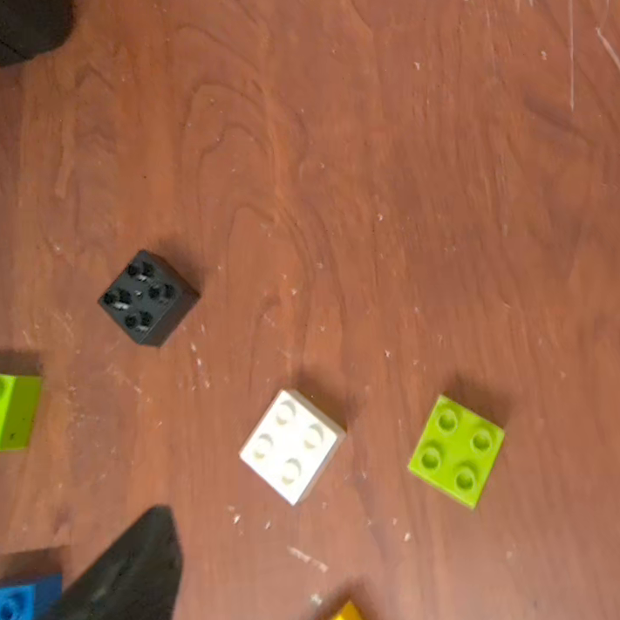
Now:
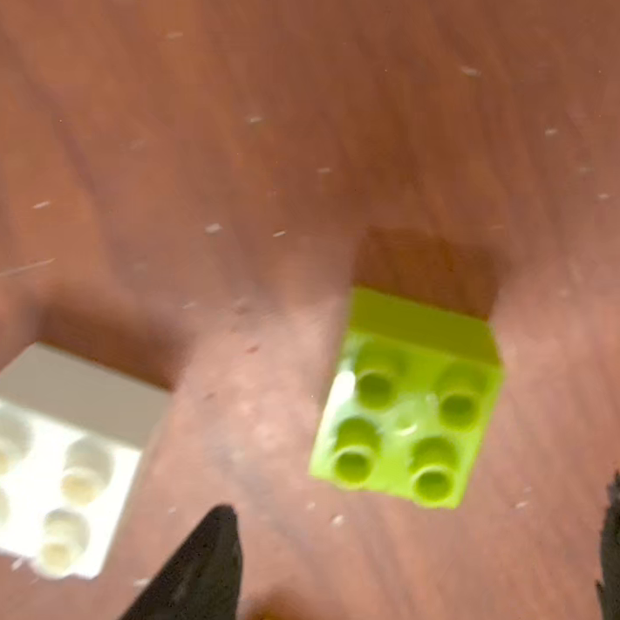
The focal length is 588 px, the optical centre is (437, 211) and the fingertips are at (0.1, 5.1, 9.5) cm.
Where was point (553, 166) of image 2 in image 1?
[539, 357]
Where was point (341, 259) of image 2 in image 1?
[438, 382]
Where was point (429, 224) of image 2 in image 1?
[481, 372]
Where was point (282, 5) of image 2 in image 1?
[437, 270]
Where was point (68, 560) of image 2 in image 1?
[287, 488]
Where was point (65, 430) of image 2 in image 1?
[311, 416]
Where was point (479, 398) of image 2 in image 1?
[492, 443]
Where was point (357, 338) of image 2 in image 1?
[441, 399]
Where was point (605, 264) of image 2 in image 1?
[561, 411]
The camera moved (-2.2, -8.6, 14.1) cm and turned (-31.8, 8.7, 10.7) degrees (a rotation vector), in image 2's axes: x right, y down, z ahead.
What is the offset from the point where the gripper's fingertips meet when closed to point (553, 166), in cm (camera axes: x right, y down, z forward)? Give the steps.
Same point in image 1: (539, 357)
Lens distortion: small, but non-square pixels can throw off triangulation
Depth by eye: about 11.9 cm
Right of the camera = (x - centre x) * depth / focal length = (553 - 437) * 11.9 / 588 = 2.3 cm
Down from the camera = (y - centre y) * depth / focal length = (166 - 211) * 11.9 / 588 = -0.9 cm
From the fingertips = (right, down, depth) - fingertips = (2.3, -0.9, 11.9) - (0.1, 5.1, 9.5) = (2.2, -6.0, 2.4) cm
Between the fingers? no
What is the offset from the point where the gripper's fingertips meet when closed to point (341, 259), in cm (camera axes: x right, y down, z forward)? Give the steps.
Same point in image 1: (438, 382)
Lens distortion: small, but non-square pixels can throw off triangulation
Depth by eye: about 12.2 cm
Right of the camera = (x - centre x) * depth / focal length = (341 - 437) * 12.2 / 588 = -2.0 cm
Down from the camera = (y - centre y) * depth / focal length = (259 - 211) * 12.2 / 588 = 1.0 cm
From the fingertips = (right, down, depth) - fingertips = (-2.0, 1.0, 12.2) - (0.1, 5.1, 9.5) = (-2.1, -4.1, 2.7) cm
Between the fingers? no
